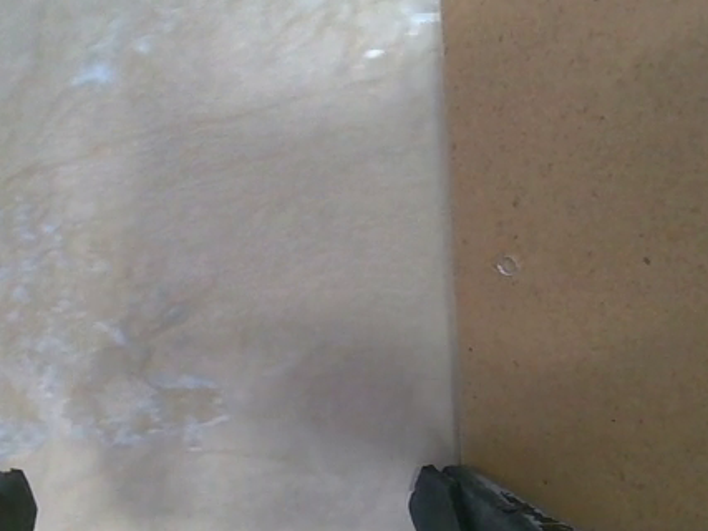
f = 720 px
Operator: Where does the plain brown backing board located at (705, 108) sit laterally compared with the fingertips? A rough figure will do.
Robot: Measured sideways from the fingers, the position of the plain brown backing board is 8 centimeters to the right.
